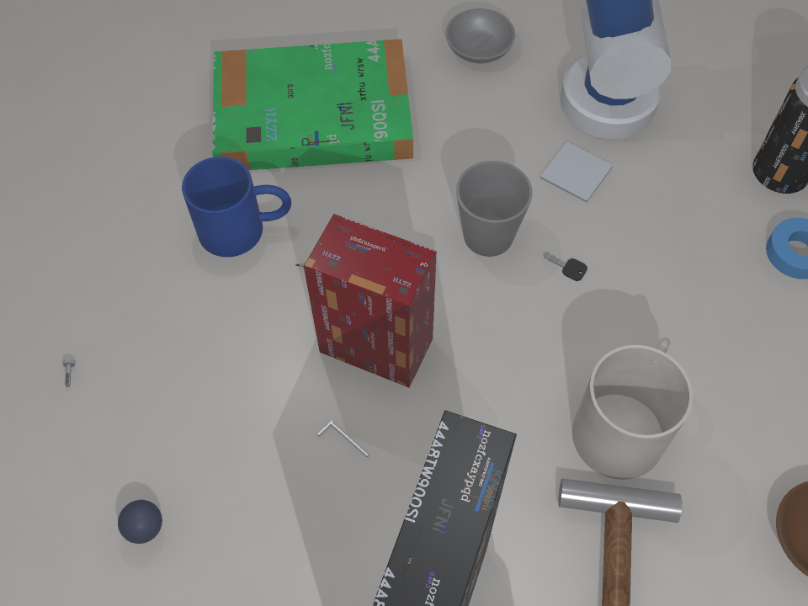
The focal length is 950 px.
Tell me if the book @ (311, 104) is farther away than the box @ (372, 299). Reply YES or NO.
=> YES.
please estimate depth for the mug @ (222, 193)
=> 41.6 inches.
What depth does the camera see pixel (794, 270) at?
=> 40.0 inches.
